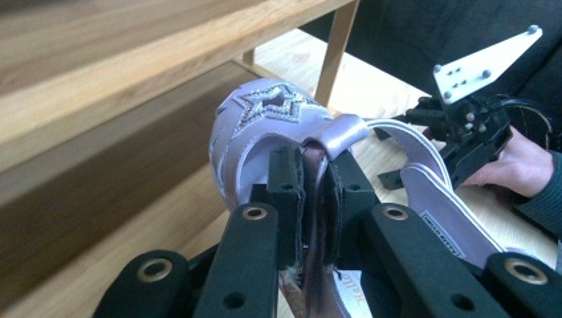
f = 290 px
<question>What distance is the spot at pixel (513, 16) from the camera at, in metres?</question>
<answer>about 0.889 metres</answer>
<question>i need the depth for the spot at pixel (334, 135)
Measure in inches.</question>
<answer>about 3.8 inches</answer>
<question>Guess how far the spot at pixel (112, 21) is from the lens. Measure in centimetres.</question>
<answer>about 14.0 centimetres</answer>
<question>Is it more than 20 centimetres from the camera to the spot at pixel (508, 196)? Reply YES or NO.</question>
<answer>YES</answer>
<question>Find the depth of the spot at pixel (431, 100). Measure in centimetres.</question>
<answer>about 34.8 centimetres</answer>
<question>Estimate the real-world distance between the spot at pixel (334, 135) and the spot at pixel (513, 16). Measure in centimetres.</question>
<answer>about 114.7 centimetres</answer>
